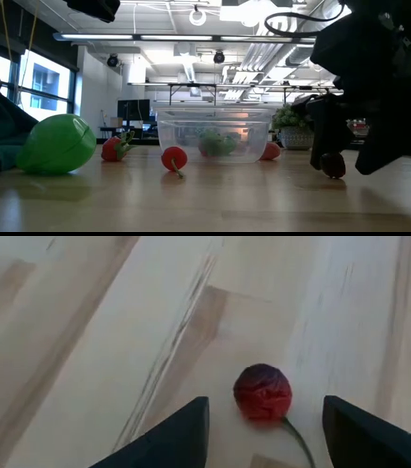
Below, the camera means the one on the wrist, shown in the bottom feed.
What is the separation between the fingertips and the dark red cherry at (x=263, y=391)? approximately 1.0 centimetres
